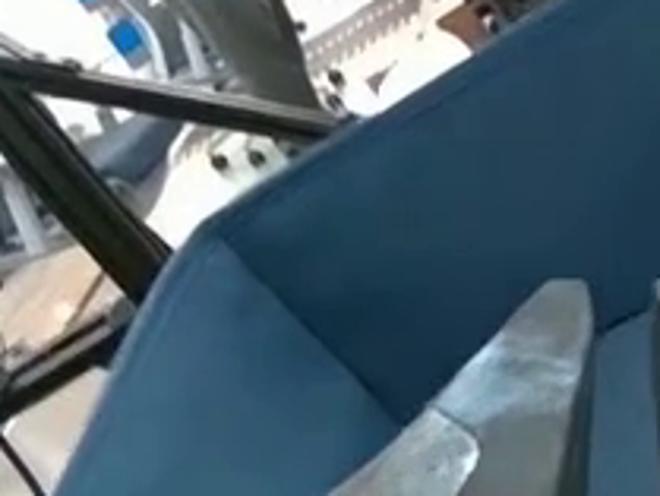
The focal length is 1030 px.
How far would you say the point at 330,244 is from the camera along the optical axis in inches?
17.23

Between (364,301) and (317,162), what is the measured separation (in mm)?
64

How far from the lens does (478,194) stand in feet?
1.377

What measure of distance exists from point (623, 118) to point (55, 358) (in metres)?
0.634

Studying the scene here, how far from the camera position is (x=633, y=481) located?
1.187 ft

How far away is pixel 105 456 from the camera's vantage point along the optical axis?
318mm

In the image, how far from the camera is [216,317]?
0.404 metres

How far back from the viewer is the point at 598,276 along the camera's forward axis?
0.424 metres

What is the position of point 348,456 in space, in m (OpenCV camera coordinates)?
(0.010, 0.081, 0.416)

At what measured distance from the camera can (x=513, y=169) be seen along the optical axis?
0.413m

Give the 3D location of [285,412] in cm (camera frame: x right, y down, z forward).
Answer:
(-1.4, 6.1, 40.1)

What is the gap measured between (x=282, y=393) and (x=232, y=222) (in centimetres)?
7.8

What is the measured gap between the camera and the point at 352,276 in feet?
1.447

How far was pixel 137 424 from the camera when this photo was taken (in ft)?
1.101

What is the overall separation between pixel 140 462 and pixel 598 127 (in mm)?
211

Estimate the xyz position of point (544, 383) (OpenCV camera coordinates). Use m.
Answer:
(0.016, 0.010, 0.076)

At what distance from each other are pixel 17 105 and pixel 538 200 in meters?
0.485

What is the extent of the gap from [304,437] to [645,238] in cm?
15.9
